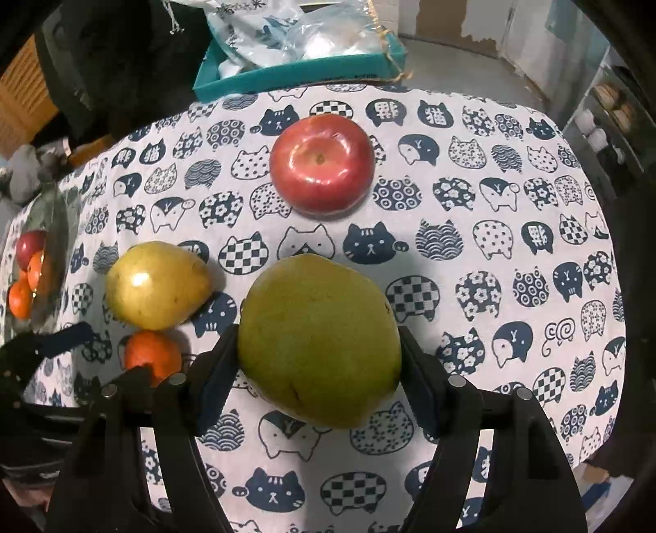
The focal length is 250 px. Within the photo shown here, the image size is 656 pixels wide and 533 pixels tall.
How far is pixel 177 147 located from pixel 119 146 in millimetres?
110

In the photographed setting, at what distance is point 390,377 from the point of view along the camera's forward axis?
8.8 centimetres

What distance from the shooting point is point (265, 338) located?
0.091 metres

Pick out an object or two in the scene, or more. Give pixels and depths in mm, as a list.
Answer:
- large yellow-green pear [320,345]: 85 mm

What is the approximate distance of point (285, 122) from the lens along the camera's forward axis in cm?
21.5

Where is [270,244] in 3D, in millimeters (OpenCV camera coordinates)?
(-36, -16, 193)

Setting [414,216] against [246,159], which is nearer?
[414,216]

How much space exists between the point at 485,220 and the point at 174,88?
27.67 inches

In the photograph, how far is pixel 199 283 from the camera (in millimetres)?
152

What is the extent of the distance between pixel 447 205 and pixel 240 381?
0.212 m

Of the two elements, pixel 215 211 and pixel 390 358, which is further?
pixel 215 211

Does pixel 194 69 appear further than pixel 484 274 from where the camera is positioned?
Yes

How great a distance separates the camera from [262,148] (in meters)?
0.217

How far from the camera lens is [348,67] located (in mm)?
301

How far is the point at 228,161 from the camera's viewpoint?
0.218m

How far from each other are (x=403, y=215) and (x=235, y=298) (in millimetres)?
145

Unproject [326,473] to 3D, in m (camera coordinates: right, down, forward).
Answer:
(0.006, 0.132, 0.120)

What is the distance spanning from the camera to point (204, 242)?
196 millimetres
